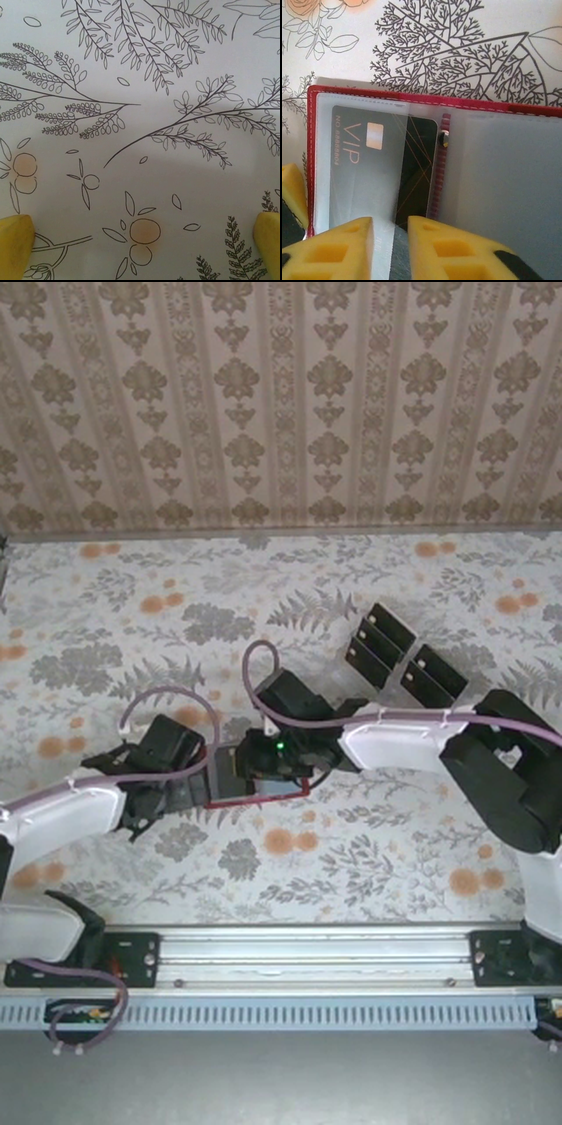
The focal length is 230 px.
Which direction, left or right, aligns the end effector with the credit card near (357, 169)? Left
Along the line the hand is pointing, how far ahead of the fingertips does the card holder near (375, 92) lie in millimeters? Around 35 mm
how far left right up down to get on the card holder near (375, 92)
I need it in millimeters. 7 mm to the left; 47 mm up
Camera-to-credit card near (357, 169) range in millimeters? Around 116 mm
